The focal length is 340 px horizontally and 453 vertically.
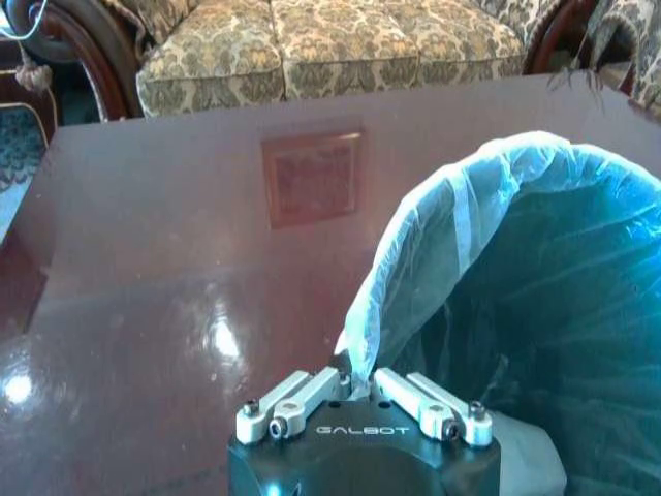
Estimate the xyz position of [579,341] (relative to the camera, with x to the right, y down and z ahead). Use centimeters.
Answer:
(22.2, 6.2, 30.1)

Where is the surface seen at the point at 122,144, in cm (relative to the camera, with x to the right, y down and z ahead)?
(-51.8, -19.4, 81.2)

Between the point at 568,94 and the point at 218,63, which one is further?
the point at 218,63

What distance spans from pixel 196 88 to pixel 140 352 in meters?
0.923

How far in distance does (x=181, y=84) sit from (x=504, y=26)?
1369mm

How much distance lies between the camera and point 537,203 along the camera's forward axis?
0.277m

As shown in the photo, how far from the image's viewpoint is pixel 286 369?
47.7 cm

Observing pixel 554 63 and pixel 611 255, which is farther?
pixel 554 63

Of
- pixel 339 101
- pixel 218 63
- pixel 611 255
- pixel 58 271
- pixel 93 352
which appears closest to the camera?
pixel 611 255

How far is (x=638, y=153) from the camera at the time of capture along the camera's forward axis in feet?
2.797

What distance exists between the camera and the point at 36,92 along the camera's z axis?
3.833 feet

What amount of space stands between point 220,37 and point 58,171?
0.723 metres

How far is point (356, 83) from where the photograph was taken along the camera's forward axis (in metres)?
1.309

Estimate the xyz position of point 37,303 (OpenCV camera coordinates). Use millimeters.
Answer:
(-475, 64, 531)

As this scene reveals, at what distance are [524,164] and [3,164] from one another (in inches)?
80.90

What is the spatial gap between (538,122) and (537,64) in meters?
0.731

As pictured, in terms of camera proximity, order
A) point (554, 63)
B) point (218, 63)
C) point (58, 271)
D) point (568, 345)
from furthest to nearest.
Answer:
point (554, 63), point (218, 63), point (58, 271), point (568, 345)

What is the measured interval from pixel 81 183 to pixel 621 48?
1.912 metres

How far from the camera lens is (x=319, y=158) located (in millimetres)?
797

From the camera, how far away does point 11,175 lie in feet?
4.803

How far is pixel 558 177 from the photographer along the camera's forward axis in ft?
0.807

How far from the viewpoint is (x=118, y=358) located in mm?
476

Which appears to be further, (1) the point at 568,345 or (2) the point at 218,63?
(2) the point at 218,63
